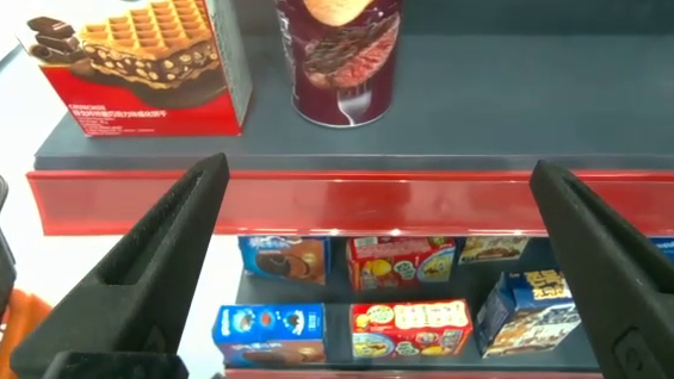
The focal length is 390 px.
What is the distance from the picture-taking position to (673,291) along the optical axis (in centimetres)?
7.9

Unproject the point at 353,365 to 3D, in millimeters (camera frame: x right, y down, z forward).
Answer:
(22, 230, 508)

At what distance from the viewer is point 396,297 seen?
569 mm

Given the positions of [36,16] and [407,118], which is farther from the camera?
[407,118]

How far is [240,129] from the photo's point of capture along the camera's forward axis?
227mm

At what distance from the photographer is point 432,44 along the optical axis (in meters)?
0.286

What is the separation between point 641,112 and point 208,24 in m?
0.252

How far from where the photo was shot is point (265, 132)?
22.9cm

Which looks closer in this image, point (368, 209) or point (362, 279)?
point (368, 209)

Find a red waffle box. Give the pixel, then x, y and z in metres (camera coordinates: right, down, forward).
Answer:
(140, 53), at (-0.094, -0.066, 0.190)

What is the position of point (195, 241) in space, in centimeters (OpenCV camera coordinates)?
(-3.7, 1.4, 10.3)

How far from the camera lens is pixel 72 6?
17.5 cm

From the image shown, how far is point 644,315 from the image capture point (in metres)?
0.075

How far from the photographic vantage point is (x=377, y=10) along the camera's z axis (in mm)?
179

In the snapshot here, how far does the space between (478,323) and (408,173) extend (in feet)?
1.234

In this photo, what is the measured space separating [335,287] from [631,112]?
44.1 centimetres

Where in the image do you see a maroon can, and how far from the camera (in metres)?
[339,45], 0.193 metres

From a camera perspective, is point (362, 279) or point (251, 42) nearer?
point (251, 42)
